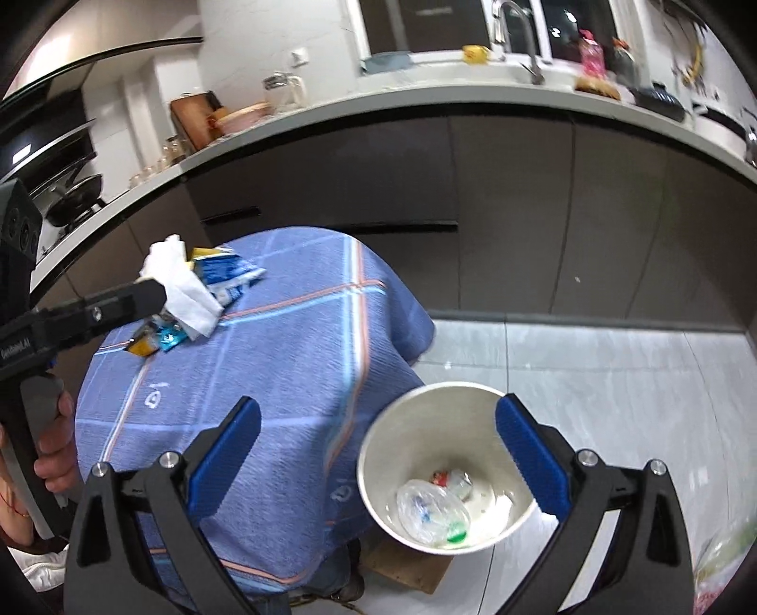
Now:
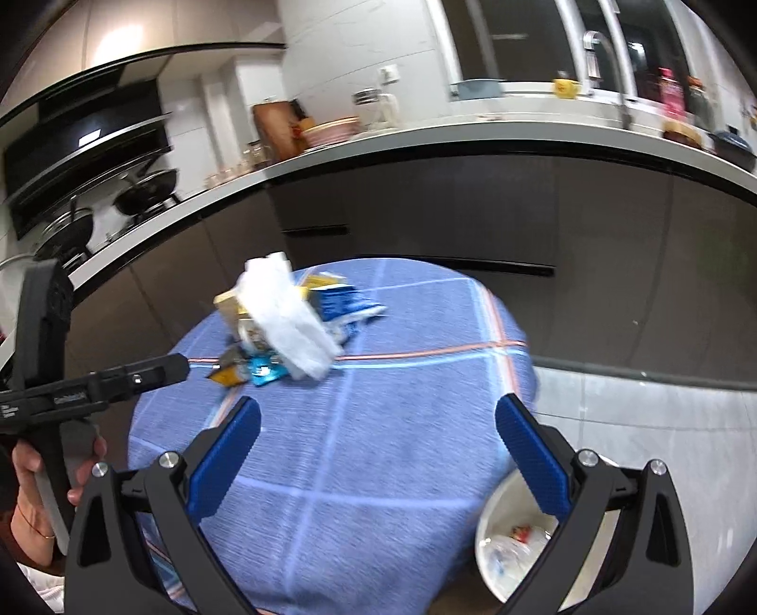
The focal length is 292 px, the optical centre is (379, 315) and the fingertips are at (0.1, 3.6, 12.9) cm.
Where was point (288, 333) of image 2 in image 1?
[181, 300]
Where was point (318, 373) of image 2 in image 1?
[206, 330]
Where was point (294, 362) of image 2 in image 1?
[188, 324]
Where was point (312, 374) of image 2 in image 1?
[202, 332]
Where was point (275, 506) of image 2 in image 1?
[172, 442]
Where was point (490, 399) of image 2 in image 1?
[340, 330]
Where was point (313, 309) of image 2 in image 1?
[198, 275]
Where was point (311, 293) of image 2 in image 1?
[195, 263]
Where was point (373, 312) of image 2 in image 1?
[255, 274]
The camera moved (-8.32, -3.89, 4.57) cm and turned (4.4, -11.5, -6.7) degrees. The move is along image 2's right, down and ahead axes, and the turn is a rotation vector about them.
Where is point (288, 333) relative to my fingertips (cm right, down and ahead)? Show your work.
Match in image 1: (181, 300)
Lens distortion: too large to triangulate
Estimated depth ~ 29.9 cm
Right of the camera ~ -9.7 cm
Down from the camera ~ 2.0 cm
From the fingertips = (right, down, depth) - fingertips = (-9.7, 2.0, 29.9) - (0.1, 3.6, 12.9) = (-9.8, -1.6, 17.0) cm
Would the fingertips close on that exact spot? no
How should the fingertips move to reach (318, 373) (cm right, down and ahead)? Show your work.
Match in image 1: (206, 330)
Lens distortion: too large to triangulate
Estimated depth ~ 30.3 cm
Right of the camera ~ -6.5 cm
Down from the camera ~ 6.2 cm
From the fingertips = (right, down, depth) - fingertips = (-6.5, 6.2, 30.3) - (0.1, 3.6, 12.9) = (-6.6, 2.6, 17.4) cm
Would the fingertips close on that exact spot? no
